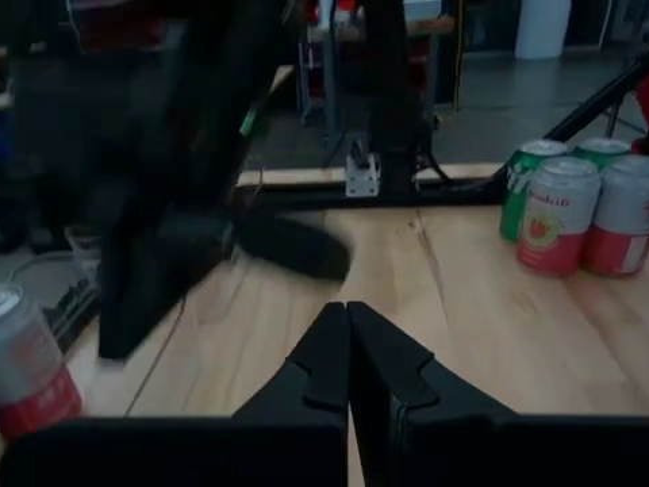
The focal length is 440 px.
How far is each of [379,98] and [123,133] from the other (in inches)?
19.40

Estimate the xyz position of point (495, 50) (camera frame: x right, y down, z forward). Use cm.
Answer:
(205.8, -233.2, 541.6)

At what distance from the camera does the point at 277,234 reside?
0.560 feet

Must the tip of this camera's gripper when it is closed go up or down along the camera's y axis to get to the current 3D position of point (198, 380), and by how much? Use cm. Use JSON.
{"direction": "down", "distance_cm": 10.5}

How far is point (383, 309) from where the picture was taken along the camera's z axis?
47.3cm

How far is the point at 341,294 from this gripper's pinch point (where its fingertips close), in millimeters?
394

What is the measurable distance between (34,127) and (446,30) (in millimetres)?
2620

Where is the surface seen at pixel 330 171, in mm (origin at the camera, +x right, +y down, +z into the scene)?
(10, -136, 828)

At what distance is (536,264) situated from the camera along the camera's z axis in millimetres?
512

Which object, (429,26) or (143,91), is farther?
(429,26)

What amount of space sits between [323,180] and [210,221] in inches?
23.70

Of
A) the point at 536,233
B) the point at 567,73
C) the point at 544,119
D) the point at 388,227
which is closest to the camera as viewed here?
the point at 536,233

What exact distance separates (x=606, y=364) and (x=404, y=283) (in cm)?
20.5

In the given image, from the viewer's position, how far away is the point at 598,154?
0.503m

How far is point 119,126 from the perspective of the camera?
15.3cm

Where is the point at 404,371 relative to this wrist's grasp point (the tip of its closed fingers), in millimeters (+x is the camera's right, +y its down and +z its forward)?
(9, 0, -39)

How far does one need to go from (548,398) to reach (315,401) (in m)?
0.368

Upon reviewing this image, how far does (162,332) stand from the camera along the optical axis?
0.453m

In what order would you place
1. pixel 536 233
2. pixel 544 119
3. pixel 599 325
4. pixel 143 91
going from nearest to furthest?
pixel 143 91, pixel 599 325, pixel 536 233, pixel 544 119

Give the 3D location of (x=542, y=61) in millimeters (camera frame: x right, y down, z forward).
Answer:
(2668, -2232, 5518)

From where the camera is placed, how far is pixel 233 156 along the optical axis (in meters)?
0.205

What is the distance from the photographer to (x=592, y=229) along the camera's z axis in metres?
0.493

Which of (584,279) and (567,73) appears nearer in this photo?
(584,279)

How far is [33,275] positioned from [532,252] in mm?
2386

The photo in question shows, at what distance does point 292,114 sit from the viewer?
4.150 metres

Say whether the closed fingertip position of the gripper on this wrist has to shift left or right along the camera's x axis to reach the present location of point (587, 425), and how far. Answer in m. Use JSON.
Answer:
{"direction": "right", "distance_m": 0.017}
